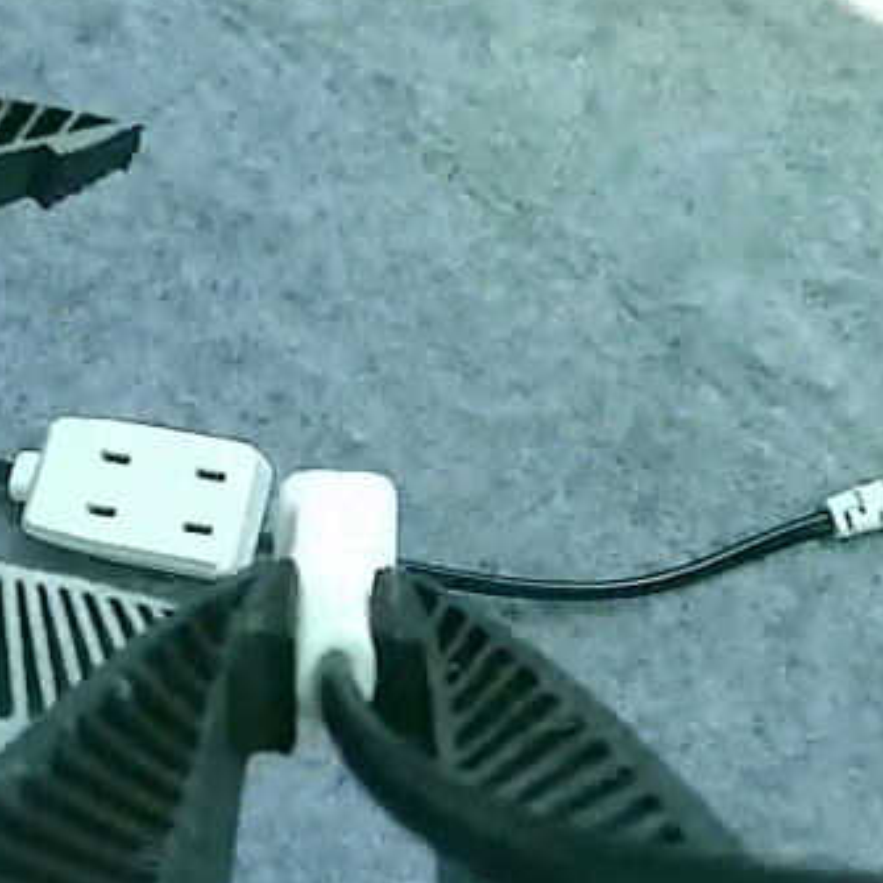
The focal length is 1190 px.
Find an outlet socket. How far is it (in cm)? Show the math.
Location: (143, 496)
Edge pixels: (127, 562), (150, 427)
Apparent size = √((150 − 127)² + (562 − 427)²) = 137 px
Physical size ≈ 2.9 cm
Depth = focal length × physical size / apparent size = 1190 × 2.9 / 137 = 25.2 cm
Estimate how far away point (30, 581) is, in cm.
13.7
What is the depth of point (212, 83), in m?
0.305
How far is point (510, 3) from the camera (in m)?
0.310
